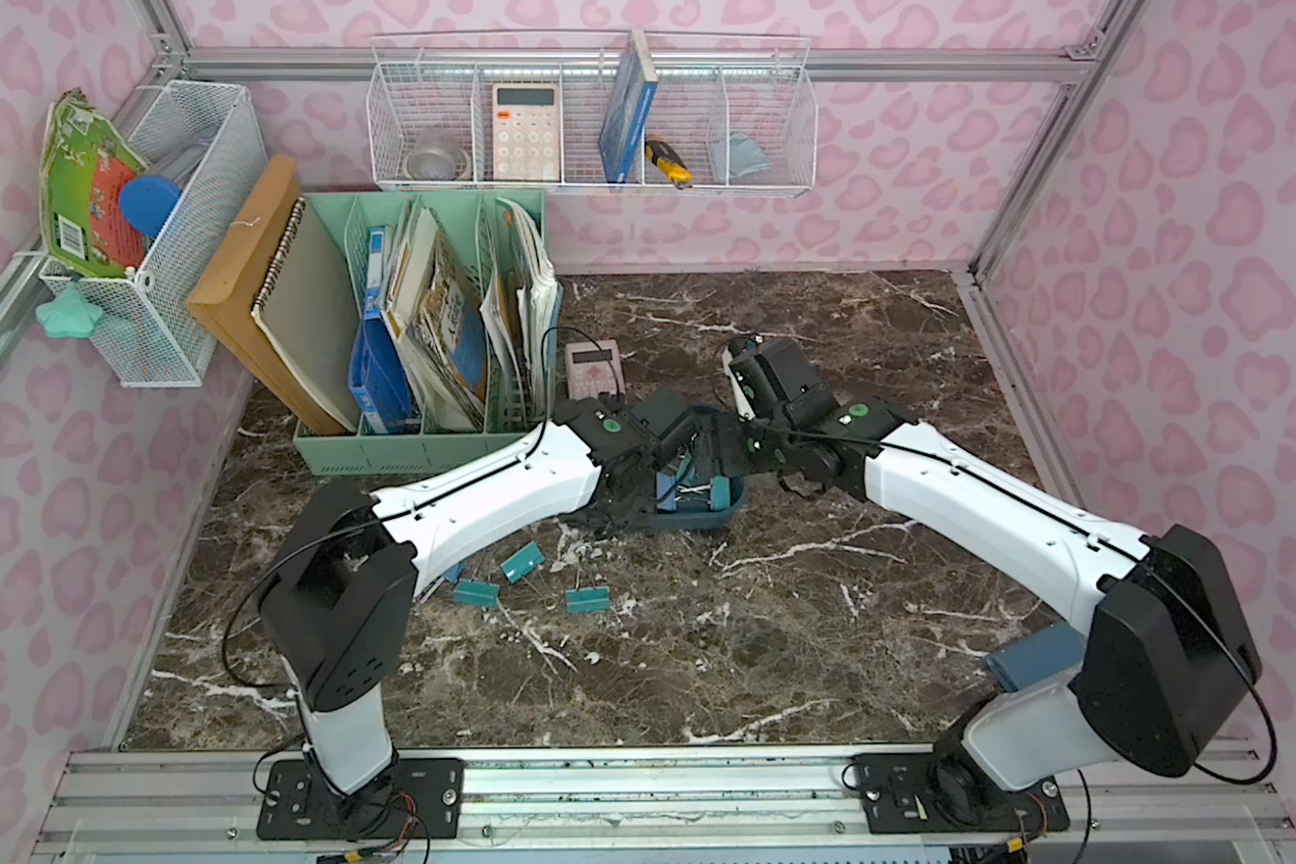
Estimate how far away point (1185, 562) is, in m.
0.44
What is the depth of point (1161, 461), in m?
0.91
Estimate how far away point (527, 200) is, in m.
0.96
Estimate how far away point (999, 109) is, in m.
1.05
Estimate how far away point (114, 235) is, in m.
0.76
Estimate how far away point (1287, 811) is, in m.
0.74
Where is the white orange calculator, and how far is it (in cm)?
(526, 117), 95.5 cm
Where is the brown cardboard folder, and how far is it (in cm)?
(224, 301), 75.0 cm
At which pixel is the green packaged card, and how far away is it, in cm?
(89, 162), 73.7 cm
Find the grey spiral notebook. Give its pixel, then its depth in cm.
(311, 320), 86.6 cm
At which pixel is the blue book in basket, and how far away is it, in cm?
(634, 87), 86.9 cm
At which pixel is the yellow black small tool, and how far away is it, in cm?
(674, 170), 94.1 cm
